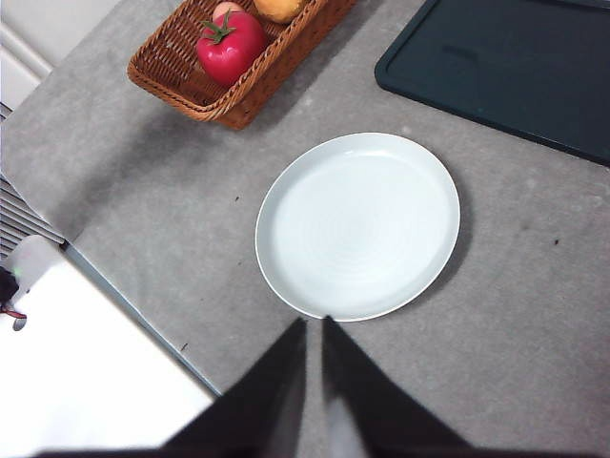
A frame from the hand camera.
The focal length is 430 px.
Could you estimate how much farther the white plate at pixel (357, 224) is from the camera than the spot at pixel (451, 435)?
32 cm

What's the straight distance from the spot at pixel (551, 318) over to the white plate at pixel (357, 224)?
17 cm

The spot at pixel (551, 318) vs the spot at pixel (385, 224): is the first one farther from the camera? Reply YES or NO.
NO

how far between the spot at pixel (220, 73) and the spot at pixel (521, 202)
33 cm

Has the spot at pixel (530, 20) got more than 100 cm of space between it and the camera? Reply YES or NO.
NO

At what distance from the camera does the spot at pixel (521, 202) appear?
35 cm

